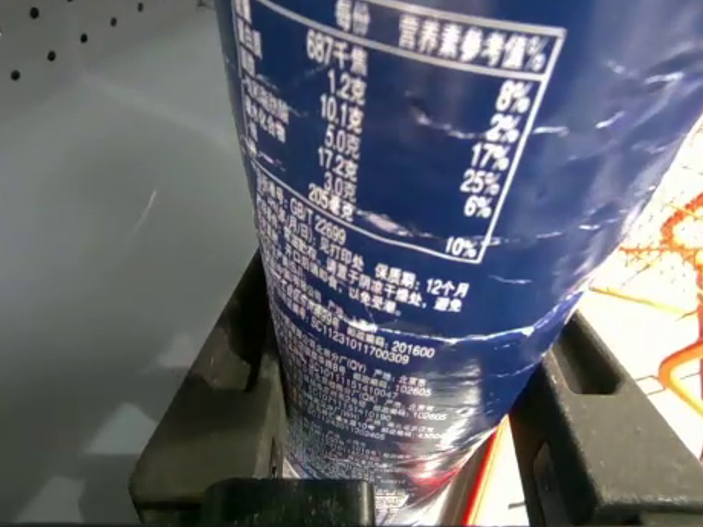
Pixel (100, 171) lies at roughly 23 cm from the camera.
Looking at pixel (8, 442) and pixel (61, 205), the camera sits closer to pixel (8, 442).
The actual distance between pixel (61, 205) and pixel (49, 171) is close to 2 cm.
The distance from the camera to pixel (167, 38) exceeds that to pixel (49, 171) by 8 cm.
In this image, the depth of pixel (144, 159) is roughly 24 cm.
